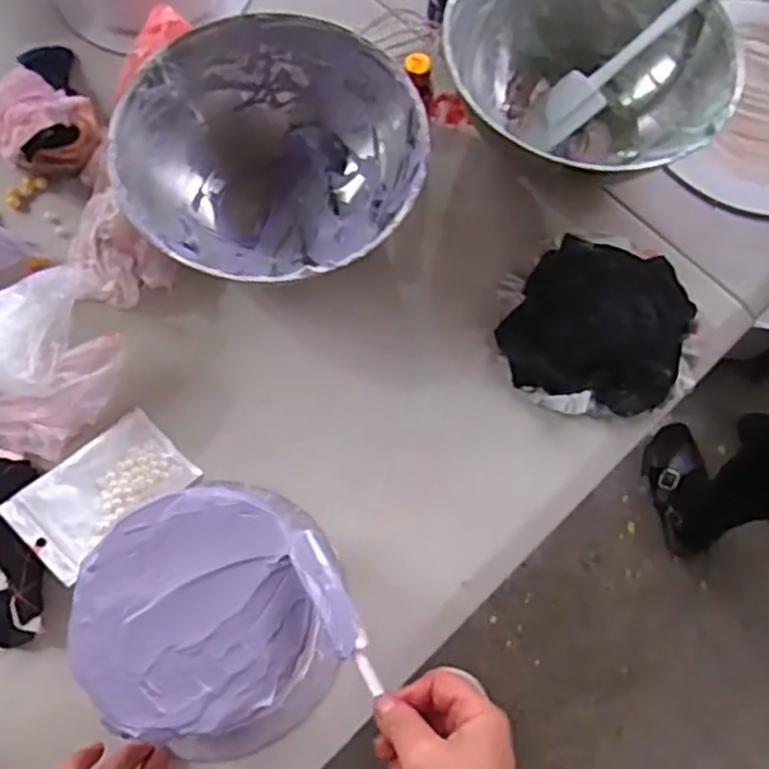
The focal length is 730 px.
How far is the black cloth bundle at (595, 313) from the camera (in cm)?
62.1
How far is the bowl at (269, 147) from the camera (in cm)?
62.3
